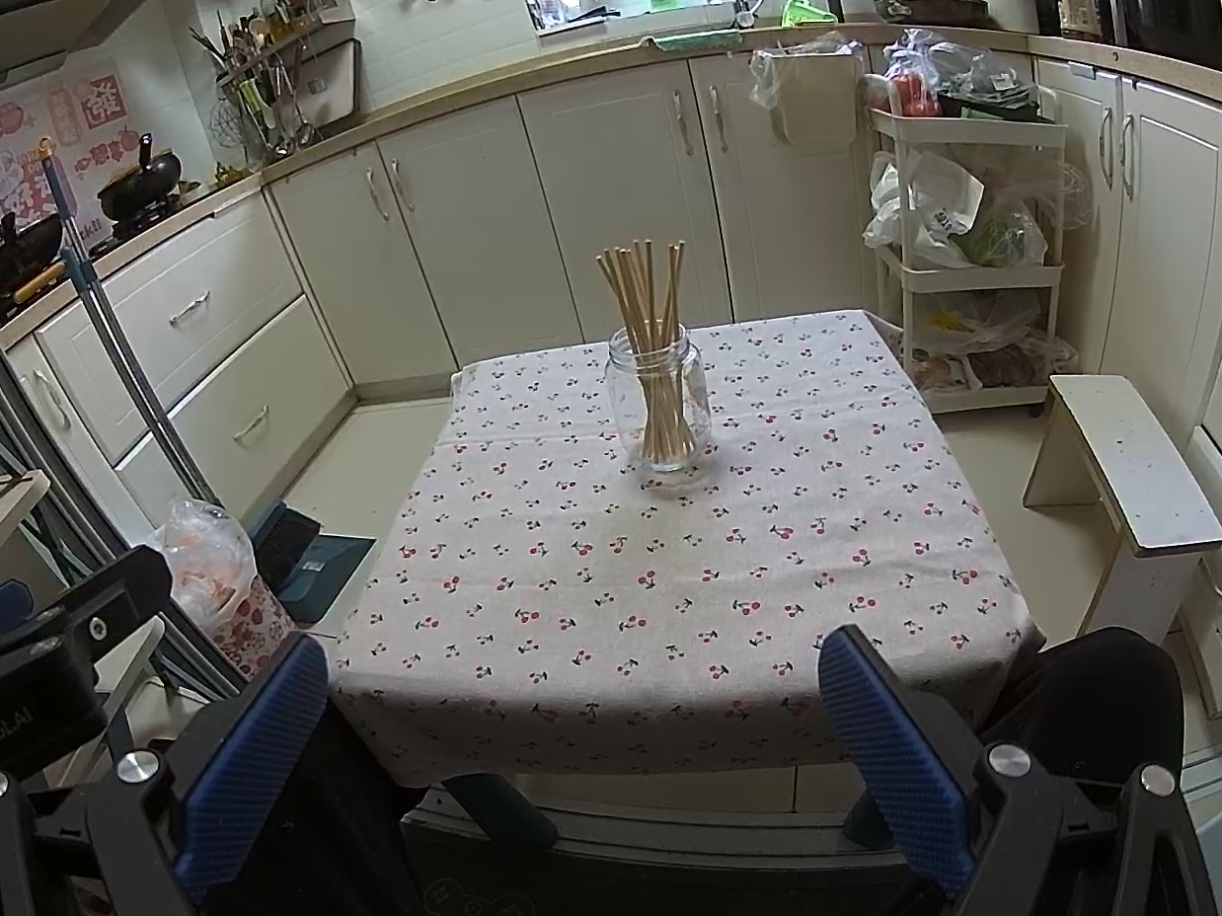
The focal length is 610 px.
(1) Which vertical direction in the frame gets the cloth located at (561, 607) over to the jar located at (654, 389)?
Solution: up
(2) Does the width of the jar exceed 0.06m?
Solution: yes
